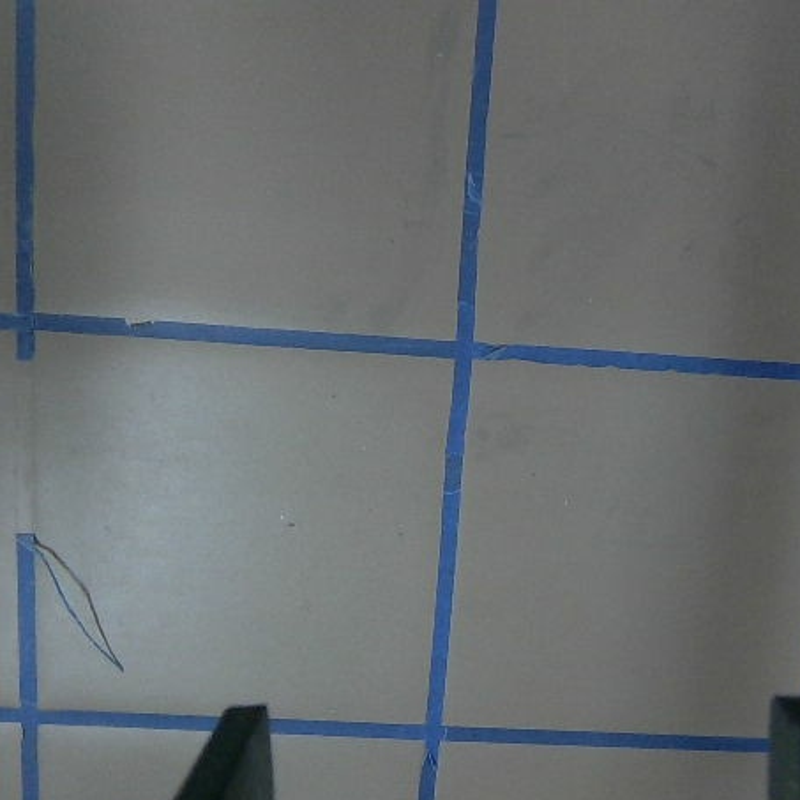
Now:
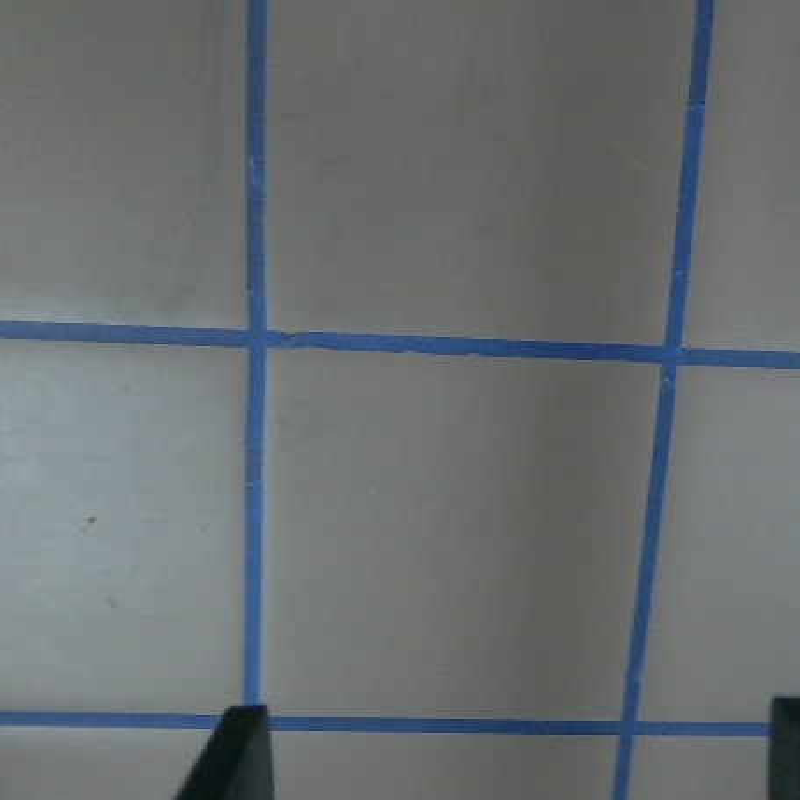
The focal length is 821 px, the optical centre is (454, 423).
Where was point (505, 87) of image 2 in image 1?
[718, 112]
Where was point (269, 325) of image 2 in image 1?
[477, 337]
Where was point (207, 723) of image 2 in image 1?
[387, 731]
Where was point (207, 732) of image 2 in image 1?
[387, 740]
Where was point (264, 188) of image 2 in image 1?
[481, 204]
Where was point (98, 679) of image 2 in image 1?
[283, 684]
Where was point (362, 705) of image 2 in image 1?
[542, 717]
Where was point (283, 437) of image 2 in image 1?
[482, 447]
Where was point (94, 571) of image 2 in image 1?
[289, 575]
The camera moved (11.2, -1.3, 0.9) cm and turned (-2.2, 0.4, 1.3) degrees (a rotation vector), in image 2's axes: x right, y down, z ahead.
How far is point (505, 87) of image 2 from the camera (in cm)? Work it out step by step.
In image 1: (718, 112)
Lens distortion: small
Corrected for the turn = (718, 112) rotated by (2.2, -0.4, -1.3) degrees = (708, 70)
Disparity in x = 708 - 505 = 203 px
Pixels from centre = 708 - 454 = 254 px
Depth = (focal length * move right - pixels from centre * move ahead) / disparity = (821 * 11.2 - 254 * 0.9) / 203 = (9195.2 - 228.6) / 203 = 8966.6 / 203 = 44.2 cm
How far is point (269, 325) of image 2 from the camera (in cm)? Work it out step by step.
In image 1: (477, 337)
Lens distortion: small
Corrected for the turn = (477, 337) rotated by (2.2, -0.4, -1.3) degrees = (469, 305)
Disparity in x = 469 - 269 = 200 px
Pixels from centre = 469 - 454 = 15 px
Depth = (focal length * move right - pixels from centre * move ahead) / disparity = (821 * 11.2 - 15 * 0.9) / 200 = (9195.2 - 13.5) / 200 = 9181.7 / 200 = 45.9 cm
